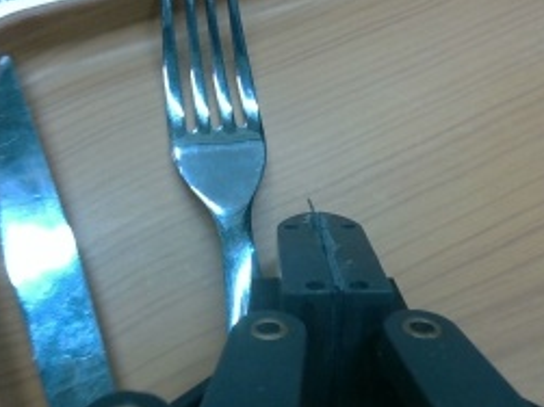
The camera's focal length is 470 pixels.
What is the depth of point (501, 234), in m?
0.131
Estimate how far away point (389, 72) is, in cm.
13.9
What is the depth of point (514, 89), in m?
0.145
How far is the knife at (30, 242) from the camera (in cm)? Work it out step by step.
Physical size ≈ 1.5 cm
Opposite edges: (3, 251), (71, 231)
Size in pixels = √((71 − 3)² + (251 − 231)²) = 71 px
Depth = focal length × physical size ÷ size in pixels = 470 × 1.5 ÷ 71 = 9.9 cm
